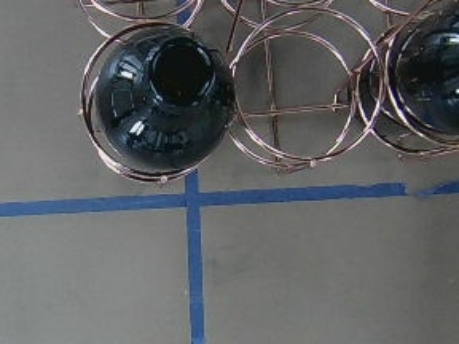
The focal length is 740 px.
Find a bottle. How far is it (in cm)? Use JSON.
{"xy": [164, 88], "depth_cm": 27.7}
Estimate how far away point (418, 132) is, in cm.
41.7
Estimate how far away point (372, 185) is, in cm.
53.0
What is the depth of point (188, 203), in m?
0.532
